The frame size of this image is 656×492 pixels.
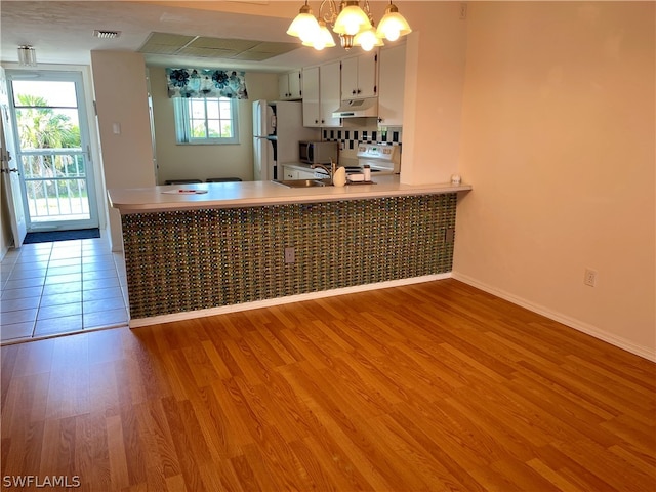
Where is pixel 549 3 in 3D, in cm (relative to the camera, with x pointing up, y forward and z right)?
(158, 304, 144)

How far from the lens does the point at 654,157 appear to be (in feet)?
8.48

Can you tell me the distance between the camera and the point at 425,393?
2396 millimetres

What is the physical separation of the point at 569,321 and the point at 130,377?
2809mm

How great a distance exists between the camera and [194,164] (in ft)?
22.2

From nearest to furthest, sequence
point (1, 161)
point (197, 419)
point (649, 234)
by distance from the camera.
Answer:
point (197, 419)
point (649, 234)
point (1, 161)

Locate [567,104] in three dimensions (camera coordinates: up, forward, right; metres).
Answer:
(0.91, 3.01, 1.54)

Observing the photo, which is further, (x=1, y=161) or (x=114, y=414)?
(x=1, y=161)

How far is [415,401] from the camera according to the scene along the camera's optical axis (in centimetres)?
232

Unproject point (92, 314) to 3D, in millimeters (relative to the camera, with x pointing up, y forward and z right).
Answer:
(-489, 3355, -1689)

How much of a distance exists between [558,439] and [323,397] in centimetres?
108

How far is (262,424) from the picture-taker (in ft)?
6.97

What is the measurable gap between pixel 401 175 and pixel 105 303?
2563mm

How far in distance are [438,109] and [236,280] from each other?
209 centimetres

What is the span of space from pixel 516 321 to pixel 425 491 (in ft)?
6.08

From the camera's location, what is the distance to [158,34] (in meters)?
3.78

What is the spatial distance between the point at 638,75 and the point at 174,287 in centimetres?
311

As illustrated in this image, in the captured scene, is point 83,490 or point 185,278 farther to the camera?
point 185,278

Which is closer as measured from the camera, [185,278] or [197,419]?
[197,419]

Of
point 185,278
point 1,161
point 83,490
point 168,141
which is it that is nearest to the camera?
point 83,490

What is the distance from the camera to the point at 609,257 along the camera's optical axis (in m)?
2.90

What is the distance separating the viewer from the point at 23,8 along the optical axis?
9.43 ft

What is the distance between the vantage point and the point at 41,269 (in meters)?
4.39
